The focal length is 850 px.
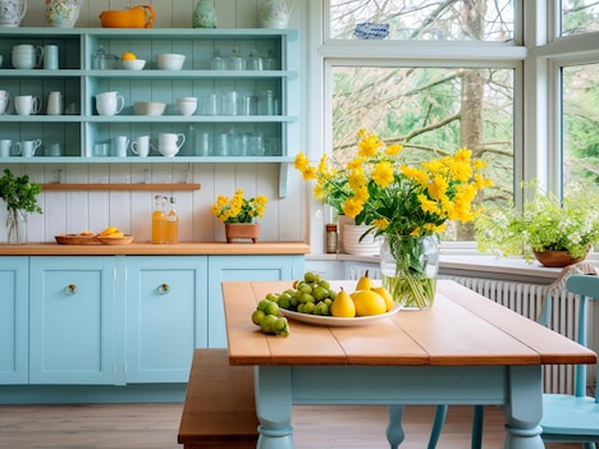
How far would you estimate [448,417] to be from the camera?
4248mm

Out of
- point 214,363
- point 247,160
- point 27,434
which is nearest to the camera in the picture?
point 214,363

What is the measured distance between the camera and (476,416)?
2.99 metres

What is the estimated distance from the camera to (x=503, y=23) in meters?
4.91

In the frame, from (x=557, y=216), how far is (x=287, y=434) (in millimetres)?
2530

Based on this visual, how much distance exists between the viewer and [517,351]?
2.06 m

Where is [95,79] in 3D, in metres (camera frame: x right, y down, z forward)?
(-1.15, -0.81, 4.75)

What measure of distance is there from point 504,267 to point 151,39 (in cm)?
233

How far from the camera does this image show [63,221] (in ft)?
16.0

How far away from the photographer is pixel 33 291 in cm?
439

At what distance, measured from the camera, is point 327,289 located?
99.1 inches

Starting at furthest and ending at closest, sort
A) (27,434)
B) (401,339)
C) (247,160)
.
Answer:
(247,160)
(27,434)
(401,339)

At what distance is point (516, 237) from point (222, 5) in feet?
6.93

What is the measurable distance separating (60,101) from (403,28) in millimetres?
1992

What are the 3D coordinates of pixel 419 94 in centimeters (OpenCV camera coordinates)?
(70, -76, 499)

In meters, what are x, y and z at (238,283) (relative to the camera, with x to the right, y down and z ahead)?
(-0.24, 0.23, 3.38)

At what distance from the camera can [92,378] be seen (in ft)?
14.6

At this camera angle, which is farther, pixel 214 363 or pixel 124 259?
pixel 124 259

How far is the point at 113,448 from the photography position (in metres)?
3.74

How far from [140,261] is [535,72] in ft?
7.85

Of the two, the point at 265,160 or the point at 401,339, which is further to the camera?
the point at 265,160

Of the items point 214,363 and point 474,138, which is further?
point 474,138

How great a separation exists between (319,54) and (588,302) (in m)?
2.02
